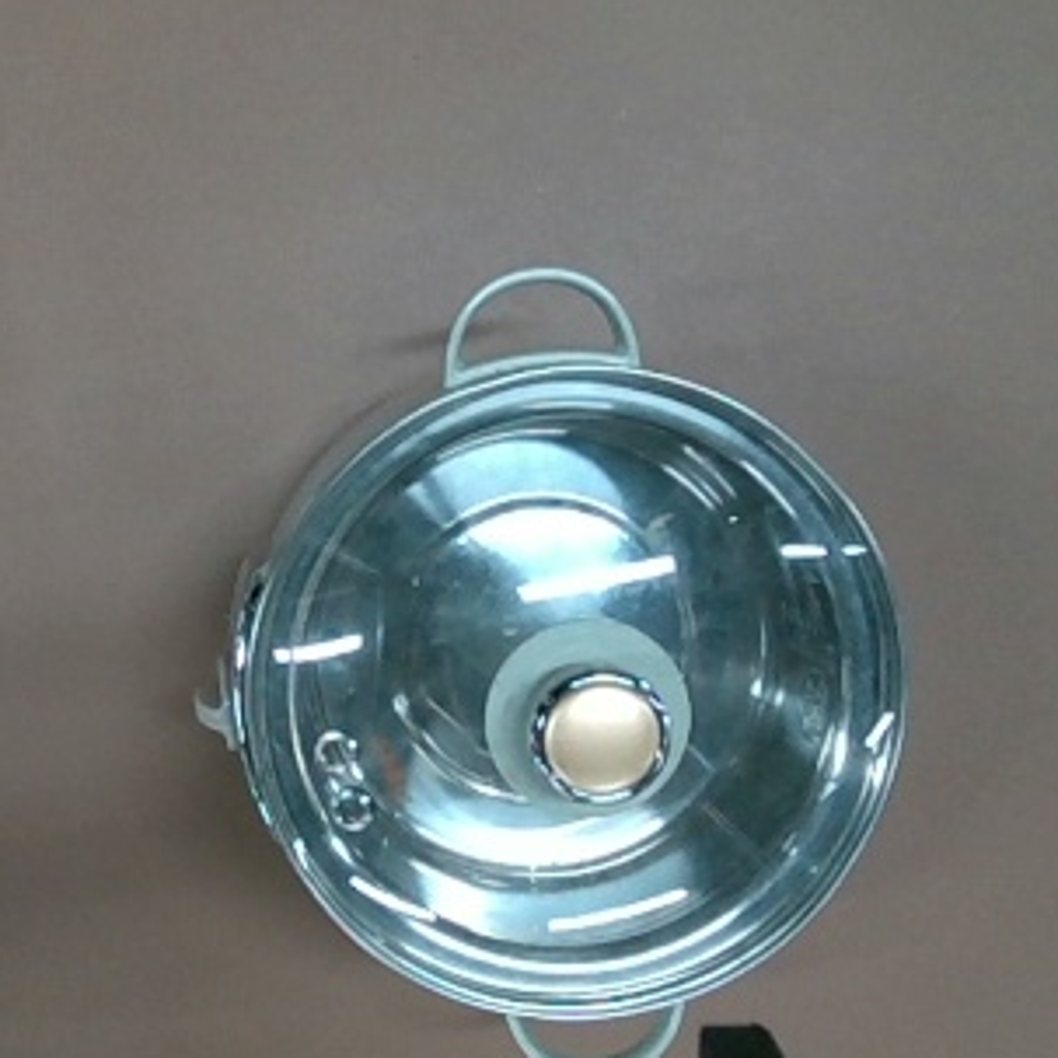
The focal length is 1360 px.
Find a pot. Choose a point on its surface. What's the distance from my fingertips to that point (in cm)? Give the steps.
Where the fingertips would meet: pixel (303, 1052), depth ≈ 16.4 cm
Pot: pixel (560, 710), depth ≈ 44.5 cm
Forward = object depth − fingertip depth = 44.5 − 16.4 = 28.1 cm
Right of the fingertips ≈ 6.6 cm
Down from the fingertips ≈ -1.1 cm
Total distance = √(forward² + right² + down²) = √(28.1² + 6.6² + (-1.1)²) = 28.9 cm
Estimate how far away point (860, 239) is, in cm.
60.2
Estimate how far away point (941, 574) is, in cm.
61.9
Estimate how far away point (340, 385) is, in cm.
60.5
